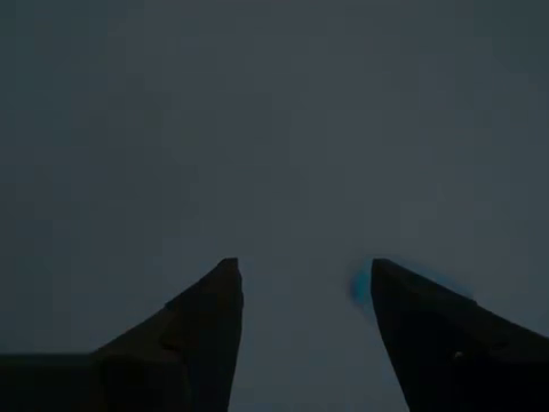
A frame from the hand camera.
From the look of it, the point at [187, 315] is 6.8 cm from the camera.
The point at [320, 158] lies at roughly 17.7 cm from the camera.
The vector from the point at [527, 70] to the point at [320, 158] has a length of 12.7 cm.
From the viewpoint of this photo, the point at [507, 153] is 20.5 cm away.
